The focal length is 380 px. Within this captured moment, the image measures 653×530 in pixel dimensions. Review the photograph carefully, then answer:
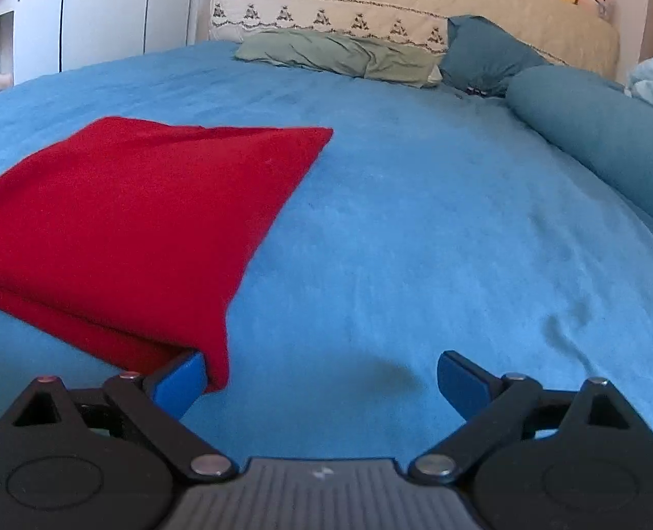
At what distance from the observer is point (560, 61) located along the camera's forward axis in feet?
3.967

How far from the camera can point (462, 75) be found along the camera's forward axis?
46.64 inches

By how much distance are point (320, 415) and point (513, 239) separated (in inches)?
8.19

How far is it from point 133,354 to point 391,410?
10.3cm

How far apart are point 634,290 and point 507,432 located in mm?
265

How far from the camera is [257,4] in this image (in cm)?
123.4

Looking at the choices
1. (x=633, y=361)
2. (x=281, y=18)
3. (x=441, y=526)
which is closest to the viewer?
(x=441, y=526)

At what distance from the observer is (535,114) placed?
0.799 m

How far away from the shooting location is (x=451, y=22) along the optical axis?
120.2 cm

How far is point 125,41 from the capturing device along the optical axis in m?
1.070

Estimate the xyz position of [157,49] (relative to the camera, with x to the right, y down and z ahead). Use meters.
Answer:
(-0.701, -0.910, 1.298)

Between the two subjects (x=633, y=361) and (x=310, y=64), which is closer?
(x=633, y=361)

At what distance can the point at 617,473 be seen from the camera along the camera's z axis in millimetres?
45

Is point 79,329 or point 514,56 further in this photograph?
point 514,56

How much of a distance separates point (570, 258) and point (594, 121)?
1.665 feet

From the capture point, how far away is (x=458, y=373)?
4.33 inches

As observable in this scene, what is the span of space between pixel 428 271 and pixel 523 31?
155.6 centimetres

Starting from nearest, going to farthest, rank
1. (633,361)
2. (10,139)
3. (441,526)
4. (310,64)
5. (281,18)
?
(441,526), (633,361), (10,139), (310,64), (281,18)

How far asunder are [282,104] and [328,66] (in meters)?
0.550

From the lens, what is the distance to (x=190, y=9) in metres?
1.358

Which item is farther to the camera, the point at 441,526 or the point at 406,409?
the point at 406,409

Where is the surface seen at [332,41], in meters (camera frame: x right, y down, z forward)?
(0.021, -0.702, 1.050)

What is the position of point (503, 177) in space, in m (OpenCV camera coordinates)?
(0.210, -0.105, 0.411)
